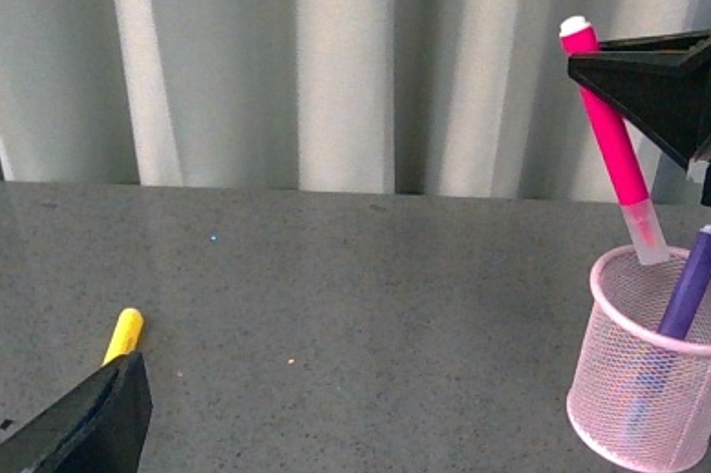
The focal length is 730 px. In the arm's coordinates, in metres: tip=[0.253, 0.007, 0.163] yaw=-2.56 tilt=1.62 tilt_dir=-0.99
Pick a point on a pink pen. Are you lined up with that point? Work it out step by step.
Pink pen: at (578, 37)
Spot straight below the gripper: below the image
Error right in the image ≈ 0.078 m
Error up in the image ≈ 0.224 m
Image right, in the arm's axes = (cos(yaw), sin(yaw)) = (cos(-2.56), sin(-2.56)) = (-0.836, -0.549)
Image up, in the arm's axes = (-sin(yaw), cos(yaw)) = (0.549, -0.836)
Move = error right × image right + error up × image up = 0.078 × (-0.836, -0.549) + 0.224 × (0.549, -0.836) = (0.058, -0.230) m
Goal = tip + move = (0.253, 0.007) + (0.058, -0.230) = (0.311, -0.223) m
Length of the move = √(0.058² + (-0.230)²) = 0.237 m
Lined up (within 0.02 m)? 0.237 ≥ 0.02, so no
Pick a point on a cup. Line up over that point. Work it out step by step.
Cup: at (647, 393)
Spot straight below the gripper: below the image
Error right in the image ≈ 0.140 m
Error up in the image ≈ 0.212 m
Image right, in the arm's axes = (cos(yaw), sin(yaw)) = (cos(-2.56), sin(-2.56)) = (-0.836, -0.549)
Image up, in the arm's axes = (-sin(yaw), cos(yaw)) = (0.549, -0.836)
Move = error right × image right + error up × image up = 0.140 × (-0.836, -0.549) + 0.212 × (0.549, -0.836) = (-0.001, -0.254) m
Goal = tip + move = (0.253, 0.007) + (-0.001, -0.254) = (0.252, -0.247) m
Length of the move = √((-0.001)² + (-0.254)²) = 0.254 m
Lined up before the move (within 0.02 m)? 0.254 ≥ 0.02, so no
